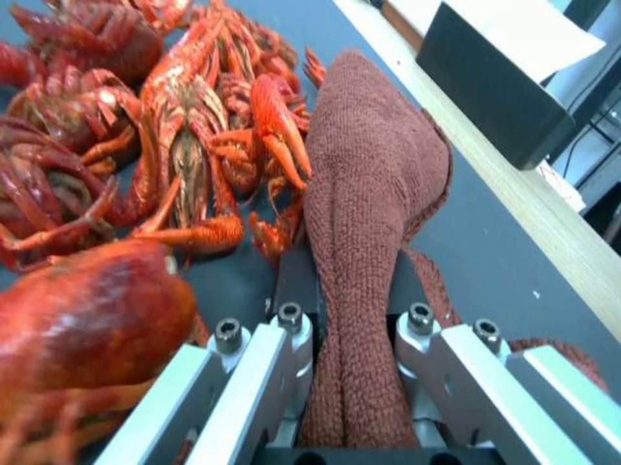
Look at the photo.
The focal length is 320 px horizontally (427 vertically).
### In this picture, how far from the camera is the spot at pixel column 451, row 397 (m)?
Approximately 0.073 m.

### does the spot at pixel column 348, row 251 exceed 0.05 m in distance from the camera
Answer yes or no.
Yes.

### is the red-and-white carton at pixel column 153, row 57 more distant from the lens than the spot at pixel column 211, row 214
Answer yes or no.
I don't see any red-and-white carton in this image.

